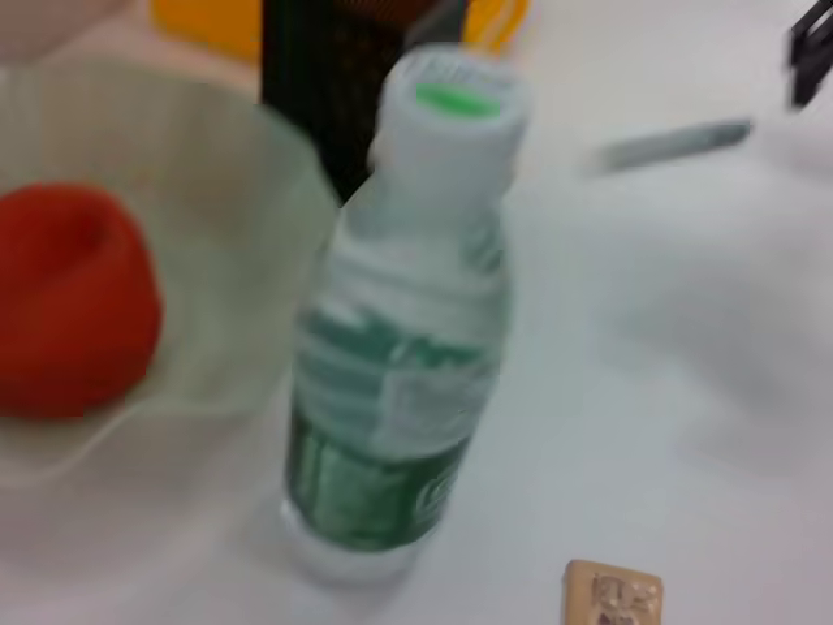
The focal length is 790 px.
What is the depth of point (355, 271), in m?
0.194
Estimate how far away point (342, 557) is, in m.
0.265
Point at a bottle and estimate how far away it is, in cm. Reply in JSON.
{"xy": [405, 327], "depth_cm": 19.3}
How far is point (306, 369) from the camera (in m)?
0.223
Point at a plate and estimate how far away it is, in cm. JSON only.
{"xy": [249, 195], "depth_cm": 37.5}
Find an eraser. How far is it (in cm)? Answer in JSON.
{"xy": [612, 598], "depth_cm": 28.2}
